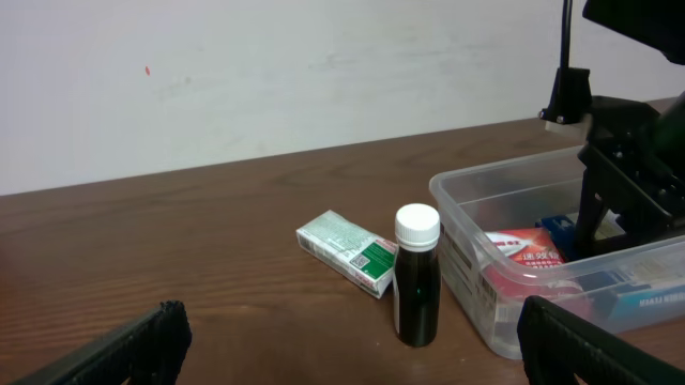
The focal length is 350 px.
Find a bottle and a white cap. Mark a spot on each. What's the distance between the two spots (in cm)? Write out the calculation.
Bottle: pixel (417, 279), depth ≈ 23.9 cm
White cap: pixel (417, 218), depth ≈ 22.9 cm
Difference in the image plane ≈ 4.3 cm
Depth difference = 23.9 - 22.9 = 1.0 cm
Straight-line distance = √(difference in the image plane² + depth difference²) = √(4.3² + 1.0²) = 4.4 cm
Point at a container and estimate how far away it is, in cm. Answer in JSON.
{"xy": [498, 196], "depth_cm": 33.2}
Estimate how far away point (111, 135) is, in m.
0.562
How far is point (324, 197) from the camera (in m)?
0.481
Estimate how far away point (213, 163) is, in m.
0.610
